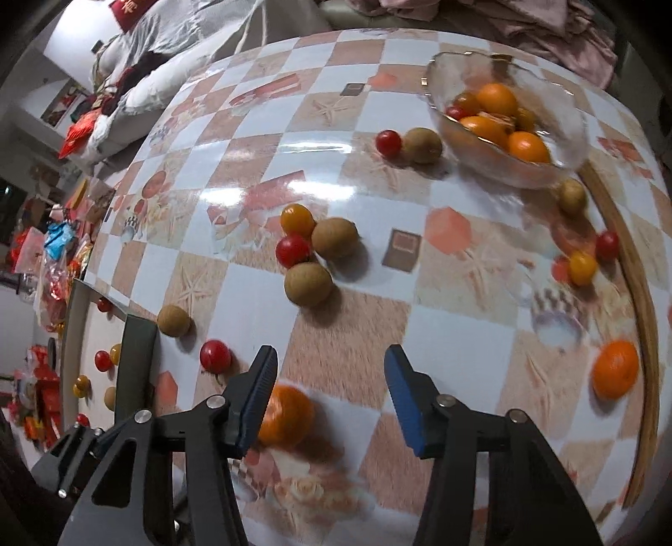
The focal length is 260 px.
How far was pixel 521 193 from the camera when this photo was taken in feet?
0.440

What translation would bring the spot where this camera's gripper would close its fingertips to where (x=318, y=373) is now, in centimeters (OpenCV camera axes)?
(-0.8, 1.5, 1.8)

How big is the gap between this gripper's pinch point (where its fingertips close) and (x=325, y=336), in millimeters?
24

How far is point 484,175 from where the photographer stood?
145mm

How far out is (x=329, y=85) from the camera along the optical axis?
0.684 ft

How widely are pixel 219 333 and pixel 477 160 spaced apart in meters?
0.207

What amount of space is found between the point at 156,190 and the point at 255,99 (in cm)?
16.1

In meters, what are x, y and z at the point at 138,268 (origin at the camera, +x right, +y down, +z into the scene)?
(-0.207, -0.020, 0.224)

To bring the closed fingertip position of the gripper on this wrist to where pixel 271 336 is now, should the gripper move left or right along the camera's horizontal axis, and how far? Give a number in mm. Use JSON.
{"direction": "left", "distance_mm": 39}

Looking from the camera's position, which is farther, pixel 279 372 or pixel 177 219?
pixel 177 219

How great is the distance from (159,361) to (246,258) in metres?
0.125

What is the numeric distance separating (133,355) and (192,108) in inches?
14.07

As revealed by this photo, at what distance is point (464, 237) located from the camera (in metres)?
0.141

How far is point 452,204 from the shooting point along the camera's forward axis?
148mm

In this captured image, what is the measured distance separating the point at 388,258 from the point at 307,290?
0.052 m

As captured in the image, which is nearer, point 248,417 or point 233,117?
point 248,417

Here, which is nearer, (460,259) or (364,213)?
(460,259)

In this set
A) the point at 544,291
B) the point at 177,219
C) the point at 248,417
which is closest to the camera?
the point at 248,417

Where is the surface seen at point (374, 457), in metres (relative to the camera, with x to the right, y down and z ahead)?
(0.026, 0.100, 0.126)

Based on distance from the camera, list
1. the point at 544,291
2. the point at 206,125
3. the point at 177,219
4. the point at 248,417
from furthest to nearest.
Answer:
1. the point at 206,125
2. the point at 177,219
3. the point at 544,291
4. the point at 248,417

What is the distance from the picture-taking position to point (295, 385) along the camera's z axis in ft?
0.491

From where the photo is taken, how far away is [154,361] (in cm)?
18.8

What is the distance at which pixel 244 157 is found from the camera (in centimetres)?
21.0

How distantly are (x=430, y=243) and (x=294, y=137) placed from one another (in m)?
0.149

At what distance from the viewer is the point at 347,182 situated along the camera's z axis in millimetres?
172

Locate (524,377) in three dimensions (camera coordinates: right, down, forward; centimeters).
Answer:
(11.3, 5.3, 11.2)

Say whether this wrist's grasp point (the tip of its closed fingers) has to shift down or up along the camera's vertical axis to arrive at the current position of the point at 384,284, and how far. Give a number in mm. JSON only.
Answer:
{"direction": "up", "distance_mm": 38}
